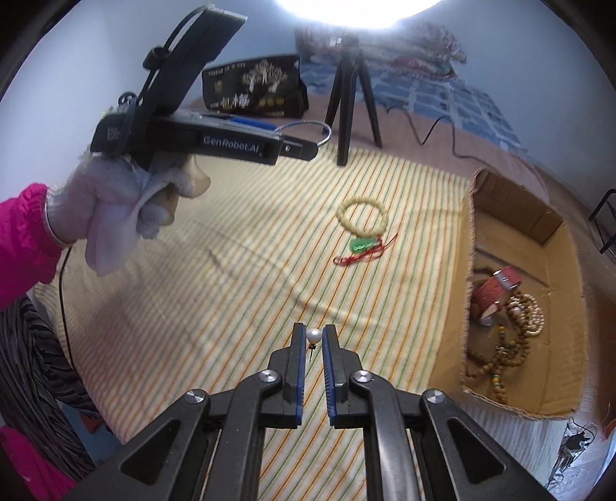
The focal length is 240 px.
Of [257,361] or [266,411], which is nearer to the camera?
[266,411]

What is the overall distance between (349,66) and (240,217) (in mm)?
251

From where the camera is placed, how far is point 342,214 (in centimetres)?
26.0

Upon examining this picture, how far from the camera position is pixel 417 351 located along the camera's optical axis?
18.0 cm

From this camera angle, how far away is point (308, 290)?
0.216m

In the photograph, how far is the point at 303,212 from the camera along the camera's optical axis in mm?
267

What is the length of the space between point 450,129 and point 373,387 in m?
0.563

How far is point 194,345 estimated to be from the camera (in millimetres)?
192

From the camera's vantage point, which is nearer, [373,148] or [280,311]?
[280,311]

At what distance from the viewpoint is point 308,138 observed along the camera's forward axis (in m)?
0.368

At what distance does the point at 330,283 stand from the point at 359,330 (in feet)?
0.168

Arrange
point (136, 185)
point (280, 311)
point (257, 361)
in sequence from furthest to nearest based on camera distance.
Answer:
1. point (280, 311)
2. point (257, 361)
3. point (136, 185)

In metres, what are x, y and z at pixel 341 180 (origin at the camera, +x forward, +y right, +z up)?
(0.295, 0.042, 0.115)

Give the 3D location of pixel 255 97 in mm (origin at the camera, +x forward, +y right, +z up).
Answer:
(381, -111, 344)

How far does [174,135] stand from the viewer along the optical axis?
0.334ft

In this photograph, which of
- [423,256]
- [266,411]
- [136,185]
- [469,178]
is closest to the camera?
[266,411]

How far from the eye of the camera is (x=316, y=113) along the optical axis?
0.430 m

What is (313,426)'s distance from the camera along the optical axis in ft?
0.508

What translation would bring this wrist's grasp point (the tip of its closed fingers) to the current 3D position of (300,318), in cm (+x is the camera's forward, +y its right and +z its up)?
(7.4, -0.9, -0.7)

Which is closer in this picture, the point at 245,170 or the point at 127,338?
the point at 127,338

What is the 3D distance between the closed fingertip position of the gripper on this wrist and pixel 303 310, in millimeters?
77

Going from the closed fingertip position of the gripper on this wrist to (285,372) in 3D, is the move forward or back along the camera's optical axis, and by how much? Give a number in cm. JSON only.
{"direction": "back", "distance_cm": 4.9}

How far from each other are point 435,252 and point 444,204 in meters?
0.085

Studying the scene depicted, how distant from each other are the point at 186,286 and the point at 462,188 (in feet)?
1.257

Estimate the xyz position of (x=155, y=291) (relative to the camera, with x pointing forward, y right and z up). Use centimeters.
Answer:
(22.3, -17.1, -2.6)

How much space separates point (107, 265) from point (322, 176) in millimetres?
271

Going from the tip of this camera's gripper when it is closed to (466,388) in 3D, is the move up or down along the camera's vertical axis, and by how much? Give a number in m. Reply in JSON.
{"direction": "down", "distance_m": 0.037}
